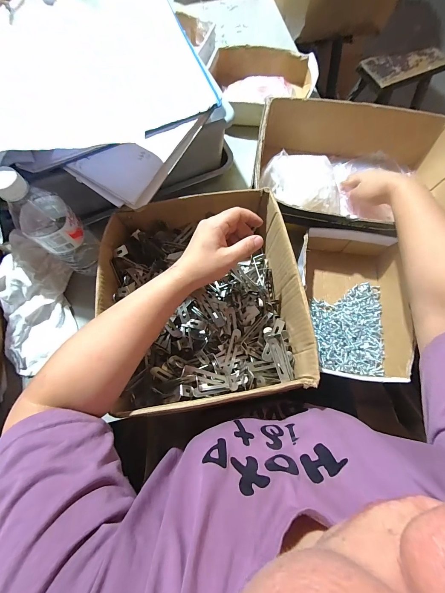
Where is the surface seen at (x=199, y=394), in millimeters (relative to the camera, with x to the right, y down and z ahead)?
(-32, 138, 362)

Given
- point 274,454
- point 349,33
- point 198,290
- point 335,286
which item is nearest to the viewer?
point 274,454

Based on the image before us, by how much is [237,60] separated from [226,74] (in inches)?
1.33

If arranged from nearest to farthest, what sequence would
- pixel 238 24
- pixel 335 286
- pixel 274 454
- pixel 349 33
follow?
pixel 274 454, pixel 335 286, pixel 238 24, pixel 349 33

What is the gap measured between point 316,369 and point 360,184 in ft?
1.087

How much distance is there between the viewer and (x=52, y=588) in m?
0.150

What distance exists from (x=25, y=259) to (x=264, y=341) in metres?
0.437

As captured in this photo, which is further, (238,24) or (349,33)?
(349,33)

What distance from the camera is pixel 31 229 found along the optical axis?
373mm

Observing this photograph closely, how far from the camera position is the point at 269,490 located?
23.7 centimetres

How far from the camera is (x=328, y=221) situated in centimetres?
43.7

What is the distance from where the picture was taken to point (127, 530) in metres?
0.188

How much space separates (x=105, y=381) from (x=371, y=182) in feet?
1.597

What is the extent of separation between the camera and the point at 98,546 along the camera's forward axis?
0.172m

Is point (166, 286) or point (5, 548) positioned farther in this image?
point (166, 286)

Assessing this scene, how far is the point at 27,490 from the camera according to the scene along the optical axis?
0.199m

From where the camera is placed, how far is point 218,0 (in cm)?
72.0

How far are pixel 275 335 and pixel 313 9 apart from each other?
1244mm

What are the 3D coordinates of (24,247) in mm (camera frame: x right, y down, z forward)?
(-348, -86, 451)

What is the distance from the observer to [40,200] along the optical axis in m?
0.333

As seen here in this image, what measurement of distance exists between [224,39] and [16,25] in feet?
1.688

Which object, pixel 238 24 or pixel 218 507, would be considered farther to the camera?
pixel 238 24

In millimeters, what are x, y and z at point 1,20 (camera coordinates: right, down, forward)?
(-315, -394, 366)
